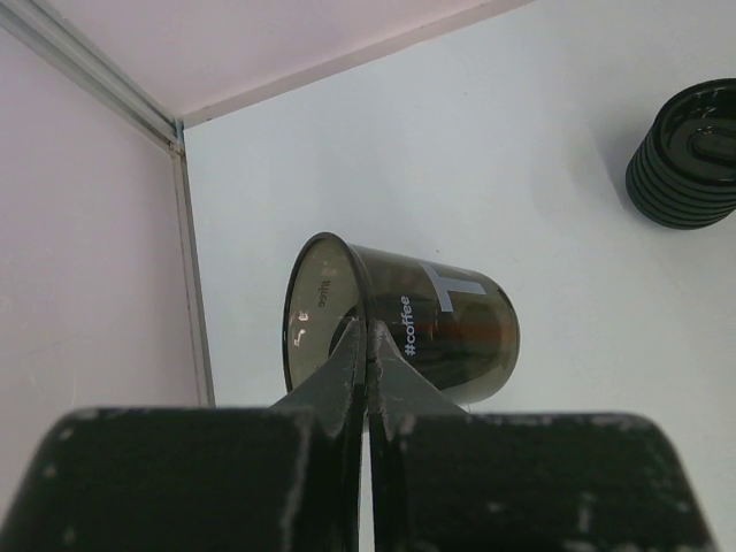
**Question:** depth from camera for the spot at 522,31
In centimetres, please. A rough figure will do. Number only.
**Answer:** 48

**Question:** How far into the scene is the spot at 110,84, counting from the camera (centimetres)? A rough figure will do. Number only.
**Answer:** 47

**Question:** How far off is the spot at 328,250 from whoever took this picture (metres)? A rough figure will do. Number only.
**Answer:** 0.18

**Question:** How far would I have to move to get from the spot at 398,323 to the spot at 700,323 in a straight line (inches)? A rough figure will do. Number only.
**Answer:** 14

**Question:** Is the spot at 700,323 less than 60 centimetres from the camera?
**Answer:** Yes

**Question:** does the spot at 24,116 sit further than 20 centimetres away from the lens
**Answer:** Yes

